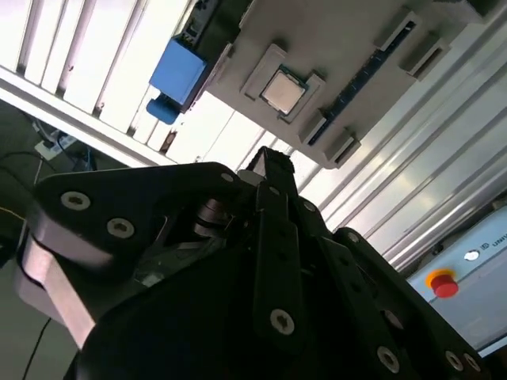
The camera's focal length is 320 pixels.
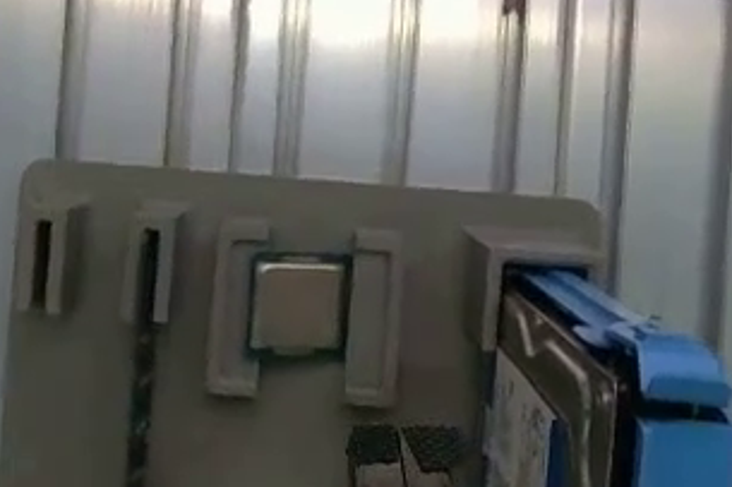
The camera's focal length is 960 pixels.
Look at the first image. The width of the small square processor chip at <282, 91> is 3.3 cm.
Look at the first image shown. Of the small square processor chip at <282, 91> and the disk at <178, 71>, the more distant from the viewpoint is the small square processor chip.
